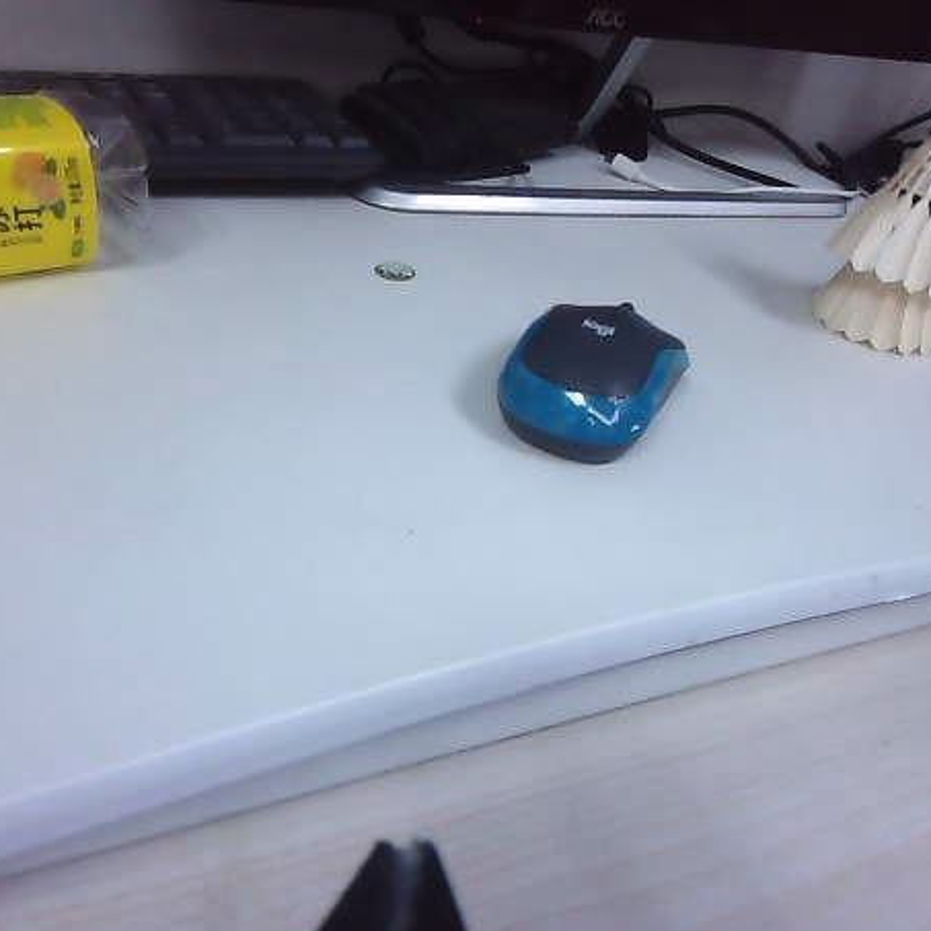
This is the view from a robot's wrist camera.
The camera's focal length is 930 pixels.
Q: Put a dot at the midpoint of the badminton ball and the mouse: is the mouse to the dot's left or right?
A: left
Q: If the mouse slid into the badminton ball, which way would the badminton ball get knocked from the camera's view, left or right?
A: right
